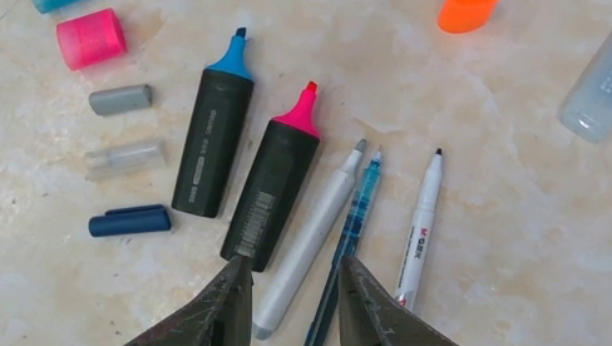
Q1. Tell me the distance from the viewpoint to the spot at pixel (34,231). Give it in inches. Number only.
A1. 11.4

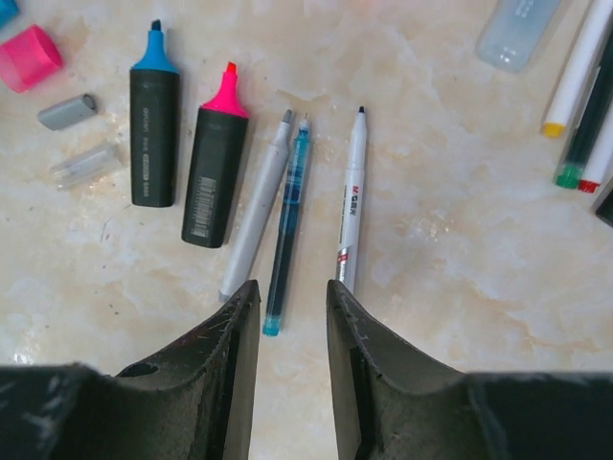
Q2. Tell me the distance from the viewpoint to the spot at pixel (279,279). Give it in inches. Number only.
A2. 9.0

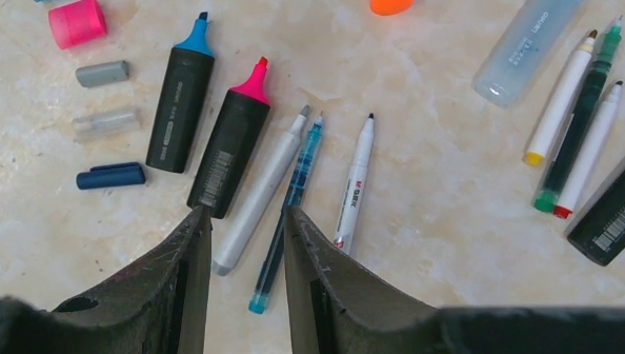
Q3. Tell me the distance from the viewpoint to the spot at pixel (281,297). Give it in inches. Number only.
A3. 10.7

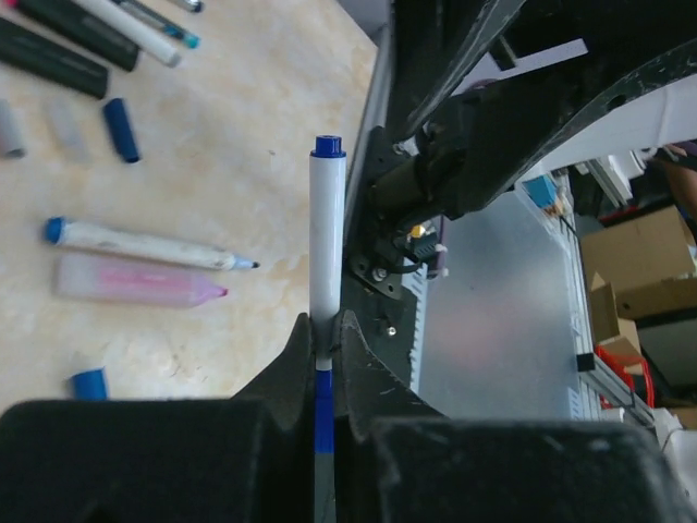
Q4. Tell me the distance from the viewpoint to the spot at pixel (294,149). Give it in inches. Number only.
A4. 16.7

